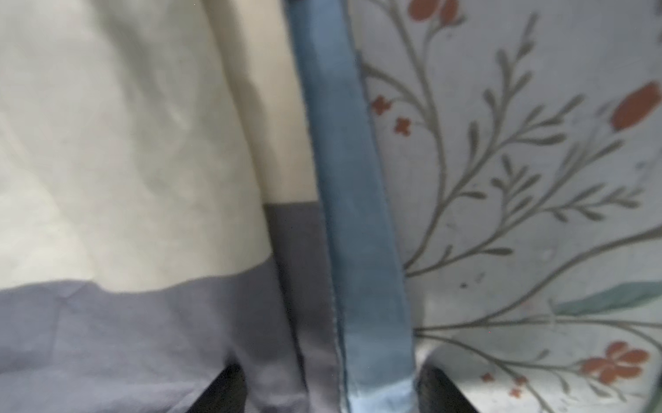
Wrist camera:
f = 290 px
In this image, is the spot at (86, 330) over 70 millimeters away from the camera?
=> yep
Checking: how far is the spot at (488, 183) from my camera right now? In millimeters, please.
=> 70 millimeters
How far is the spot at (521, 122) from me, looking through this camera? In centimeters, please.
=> 6.5 centimeters
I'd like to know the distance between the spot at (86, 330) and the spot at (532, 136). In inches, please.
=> 5.1 inches
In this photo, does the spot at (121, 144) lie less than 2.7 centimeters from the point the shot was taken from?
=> nope
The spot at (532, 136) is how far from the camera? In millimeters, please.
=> 65 millimeters
